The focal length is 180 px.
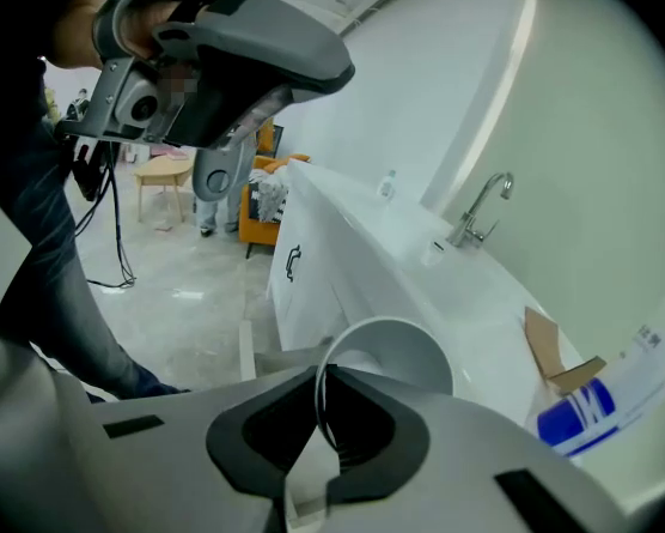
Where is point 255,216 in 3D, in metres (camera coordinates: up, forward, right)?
(0.333, 1.092, -0.502)

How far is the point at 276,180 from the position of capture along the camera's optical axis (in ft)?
3.705

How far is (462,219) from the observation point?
18.97 inches

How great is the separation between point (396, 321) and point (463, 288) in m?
0.393

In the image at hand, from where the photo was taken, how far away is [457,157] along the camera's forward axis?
0.614 metres

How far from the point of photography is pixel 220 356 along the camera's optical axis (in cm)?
72.4

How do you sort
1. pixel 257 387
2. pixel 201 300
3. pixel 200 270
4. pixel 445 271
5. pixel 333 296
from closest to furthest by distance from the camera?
pixel 257 387
pixel 333 296
pixel 445 271
pixel 201 300
pixel 200 270

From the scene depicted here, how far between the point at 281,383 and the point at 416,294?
13.5cm

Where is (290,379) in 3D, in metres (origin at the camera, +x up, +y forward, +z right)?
(-0.057, 0.080, -0.021)

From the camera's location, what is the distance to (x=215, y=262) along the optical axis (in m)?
1.152

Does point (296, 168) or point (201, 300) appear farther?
point (201, 300)

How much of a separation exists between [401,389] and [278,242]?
0.890 meters

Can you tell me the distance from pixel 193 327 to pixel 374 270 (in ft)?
3.348

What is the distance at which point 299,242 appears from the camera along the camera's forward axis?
559 mm

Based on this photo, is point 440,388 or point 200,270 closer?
point 440,388

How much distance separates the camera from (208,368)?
0.657m

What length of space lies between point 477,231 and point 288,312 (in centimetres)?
69.1

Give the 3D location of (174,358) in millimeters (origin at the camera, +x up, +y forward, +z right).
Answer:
(-434, 613, -755)

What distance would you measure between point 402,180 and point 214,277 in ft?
4.120

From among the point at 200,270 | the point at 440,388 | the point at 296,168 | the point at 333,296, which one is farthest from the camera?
the point at 200,270

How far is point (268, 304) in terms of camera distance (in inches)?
41.51

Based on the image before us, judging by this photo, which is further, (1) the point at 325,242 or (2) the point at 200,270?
(2) the point at 200,270

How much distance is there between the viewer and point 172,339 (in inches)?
26.49
